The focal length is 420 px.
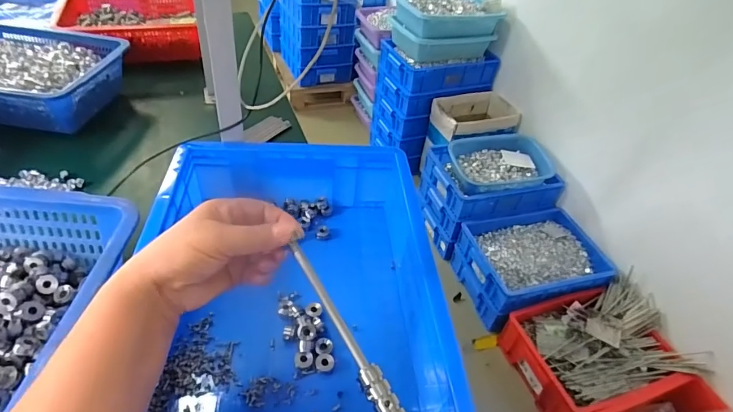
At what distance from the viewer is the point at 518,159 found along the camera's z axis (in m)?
1.655

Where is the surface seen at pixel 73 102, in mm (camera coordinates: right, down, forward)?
(-494, -176, 688)

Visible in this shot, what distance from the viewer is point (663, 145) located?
5.050ft

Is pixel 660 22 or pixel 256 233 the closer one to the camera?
pixel 256 233

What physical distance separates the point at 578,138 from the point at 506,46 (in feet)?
1.674

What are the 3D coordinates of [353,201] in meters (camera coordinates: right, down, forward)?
(-0.021, -0.007, 0.647)

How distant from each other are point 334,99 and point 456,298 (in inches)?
55.25

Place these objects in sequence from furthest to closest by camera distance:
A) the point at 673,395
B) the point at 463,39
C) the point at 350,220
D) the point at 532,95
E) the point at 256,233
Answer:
the point at 532,95 > the point at 463,39 > the point at 673,395 > the point at 350,220 > the point at 256,233

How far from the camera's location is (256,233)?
32.4 cm

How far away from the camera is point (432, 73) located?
1687mm

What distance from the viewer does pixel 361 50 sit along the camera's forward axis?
2116mm

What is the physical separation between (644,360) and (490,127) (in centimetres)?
95.1

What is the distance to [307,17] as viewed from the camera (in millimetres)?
2059

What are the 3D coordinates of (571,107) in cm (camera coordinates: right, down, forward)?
(88.2, -42.8, 185.4)

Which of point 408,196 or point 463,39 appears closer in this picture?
point 408,196

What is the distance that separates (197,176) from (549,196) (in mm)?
1438

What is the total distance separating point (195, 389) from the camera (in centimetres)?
42.4

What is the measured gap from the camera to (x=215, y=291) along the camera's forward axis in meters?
0.347

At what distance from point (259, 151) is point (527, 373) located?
43.31 inches

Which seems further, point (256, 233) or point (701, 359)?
point (701, 359)

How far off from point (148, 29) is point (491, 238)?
3.966ft

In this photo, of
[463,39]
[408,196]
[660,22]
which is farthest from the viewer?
[463,39]

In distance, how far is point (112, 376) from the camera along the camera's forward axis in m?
0.270
